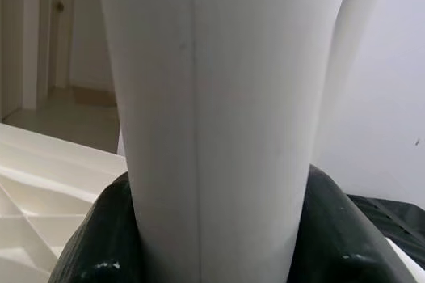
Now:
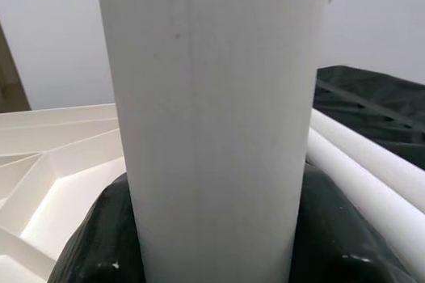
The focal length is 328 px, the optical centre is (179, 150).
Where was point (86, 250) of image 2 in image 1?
on the gripper
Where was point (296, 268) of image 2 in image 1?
on the gripper
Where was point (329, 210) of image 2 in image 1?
on the gripper
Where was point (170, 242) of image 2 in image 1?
moved
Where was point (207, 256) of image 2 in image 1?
moved
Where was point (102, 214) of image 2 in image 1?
on the gripper
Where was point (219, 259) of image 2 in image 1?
moved
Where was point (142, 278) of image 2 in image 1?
on the gripper
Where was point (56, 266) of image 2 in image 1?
on the gripper
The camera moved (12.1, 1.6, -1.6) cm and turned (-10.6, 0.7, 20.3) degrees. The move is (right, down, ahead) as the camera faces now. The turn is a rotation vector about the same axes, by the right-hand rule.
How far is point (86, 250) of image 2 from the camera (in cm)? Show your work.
Same point in image 1: it moves with the camera, so can't triangulate
Estimated depth: about 6.0 cm
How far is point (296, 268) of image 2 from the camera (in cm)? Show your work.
Same point in image 1: it moves with the camera, so can't triangulate
Estimated depth: about 6.5 cm
